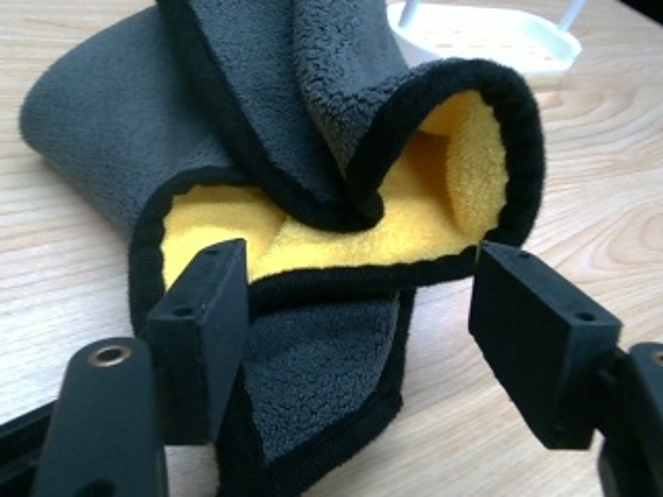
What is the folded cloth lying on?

The cloth is lying on a surface with a light wood grain.

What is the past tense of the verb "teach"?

Taught

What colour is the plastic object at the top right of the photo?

The plastic object at the top right is white.

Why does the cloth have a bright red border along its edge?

The border along the cloth's edge is black, not red.

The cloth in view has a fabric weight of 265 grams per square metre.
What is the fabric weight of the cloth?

The cloth's fabric weight is 265 grams per square metre.

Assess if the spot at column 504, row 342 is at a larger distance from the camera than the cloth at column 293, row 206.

no

